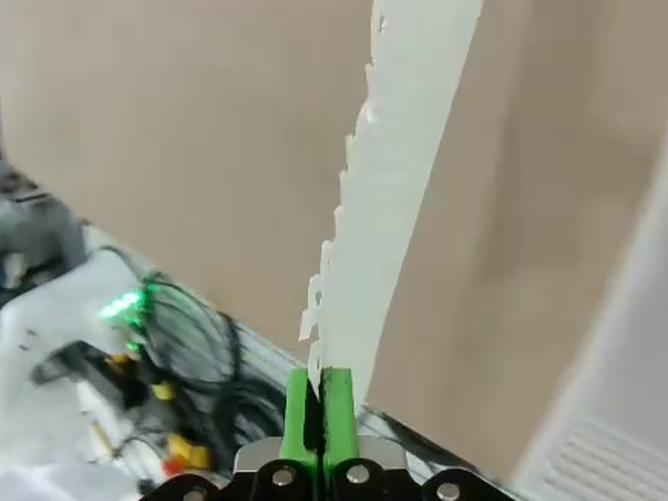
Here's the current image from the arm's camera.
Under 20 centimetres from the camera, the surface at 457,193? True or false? false
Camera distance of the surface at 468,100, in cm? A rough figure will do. 32 centimetres
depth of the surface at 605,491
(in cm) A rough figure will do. 30 centimetres
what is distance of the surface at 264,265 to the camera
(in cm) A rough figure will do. 50 centimetres
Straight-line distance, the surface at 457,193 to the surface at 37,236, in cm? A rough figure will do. 334 centimetres
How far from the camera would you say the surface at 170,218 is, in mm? 571 millimetres
